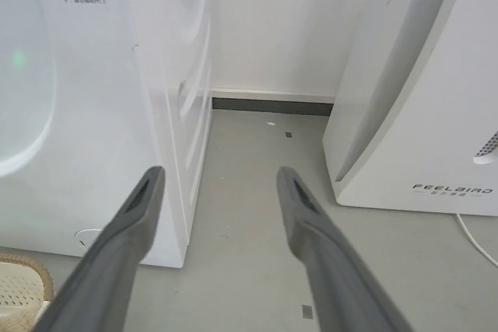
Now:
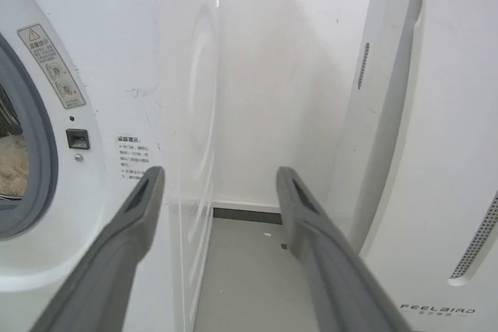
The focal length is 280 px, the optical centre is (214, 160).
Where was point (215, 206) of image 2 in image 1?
[214, 96]
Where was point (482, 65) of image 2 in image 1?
out of view
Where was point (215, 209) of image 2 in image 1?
[214, 99]
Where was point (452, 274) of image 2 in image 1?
[479, 152]
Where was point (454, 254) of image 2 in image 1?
[489, 129]
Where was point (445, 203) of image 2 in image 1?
out of view
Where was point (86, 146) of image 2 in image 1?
out of view
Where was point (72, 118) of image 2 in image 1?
out of view
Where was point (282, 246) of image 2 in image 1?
[287, 134]
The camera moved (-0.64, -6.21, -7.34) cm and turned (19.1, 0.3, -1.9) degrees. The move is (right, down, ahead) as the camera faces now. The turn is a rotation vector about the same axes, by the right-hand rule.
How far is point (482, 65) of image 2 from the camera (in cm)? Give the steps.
Match in image 1: out of view, so can't triangulate
Depth by eye ~ 33.7 cm
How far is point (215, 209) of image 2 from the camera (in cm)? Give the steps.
Match in image 1: (214, 99)
Lens distortion: small
With the camera's turn undone = (214, 99) rotated by (-19.1, -0.3, 1.9) degrees = (213, 193)
Disparity in y = 193 - 209 = -16 px
Pixels from centre = 193 - 160 = 33 px
Depth = (focal length * move down - pixels from centre * move ahead) / disparity = (280 * (-6.21) - 33 * (-7.34)) / (-16) = (-1738.8 - (-242.22)) / (-16) = -1496.58 / (-16) = 93.5 cm
